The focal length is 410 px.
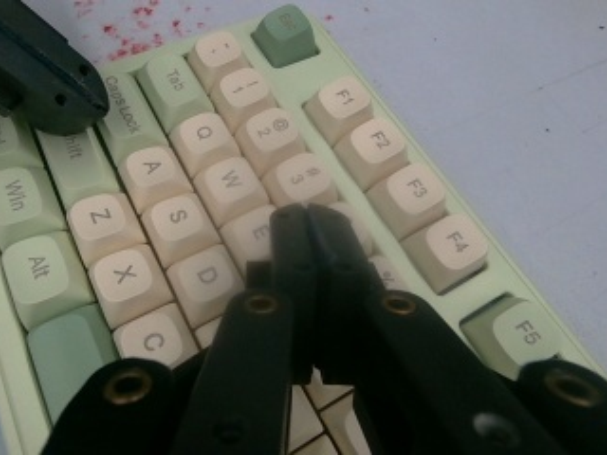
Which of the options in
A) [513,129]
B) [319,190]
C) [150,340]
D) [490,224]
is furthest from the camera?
[513,129]

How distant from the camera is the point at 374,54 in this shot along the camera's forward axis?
205 mm

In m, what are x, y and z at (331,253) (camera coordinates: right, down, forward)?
(0.005, 0.005, 0.080)

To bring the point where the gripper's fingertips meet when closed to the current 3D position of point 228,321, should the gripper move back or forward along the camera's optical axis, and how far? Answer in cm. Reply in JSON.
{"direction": "back", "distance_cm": 4.6}

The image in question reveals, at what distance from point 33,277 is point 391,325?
8.7cm

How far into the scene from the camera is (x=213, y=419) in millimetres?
49

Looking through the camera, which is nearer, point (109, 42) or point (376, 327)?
point (376, 327)

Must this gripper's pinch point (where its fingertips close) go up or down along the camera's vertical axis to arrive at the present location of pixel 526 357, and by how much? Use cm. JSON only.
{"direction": "down", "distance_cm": 2.6}

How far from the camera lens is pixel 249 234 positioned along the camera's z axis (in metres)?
0.11

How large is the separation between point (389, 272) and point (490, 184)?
97 millimetres

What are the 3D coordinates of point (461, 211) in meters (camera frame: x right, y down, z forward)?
(0.046, -0.005, 0.125)

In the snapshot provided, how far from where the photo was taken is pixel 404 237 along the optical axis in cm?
12.2

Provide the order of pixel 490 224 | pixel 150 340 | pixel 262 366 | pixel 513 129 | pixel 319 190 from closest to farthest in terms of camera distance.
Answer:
1. pixel 262 366
2. pixel 150 340
3. pixel 319 190
4. pixel 490 224
5. pixel 513 129

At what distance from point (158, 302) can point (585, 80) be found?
24.3 cm

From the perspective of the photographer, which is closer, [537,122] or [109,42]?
[109,42]

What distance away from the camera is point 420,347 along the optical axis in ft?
0.20

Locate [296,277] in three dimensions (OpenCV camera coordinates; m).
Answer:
(-0.001, 0.009, 0.077)

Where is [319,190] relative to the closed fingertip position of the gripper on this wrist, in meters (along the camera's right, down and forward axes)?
(0.005, -0.017, 0.006)

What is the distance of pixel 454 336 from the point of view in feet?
0.21

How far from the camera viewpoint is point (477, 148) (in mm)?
190

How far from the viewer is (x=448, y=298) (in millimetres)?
119

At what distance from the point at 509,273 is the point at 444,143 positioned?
0.08 meters

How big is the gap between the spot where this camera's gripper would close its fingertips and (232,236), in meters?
0.02

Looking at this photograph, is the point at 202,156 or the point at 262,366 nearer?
the point at 262,366

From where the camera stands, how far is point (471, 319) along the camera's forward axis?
117 mm

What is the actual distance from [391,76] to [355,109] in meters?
0.08
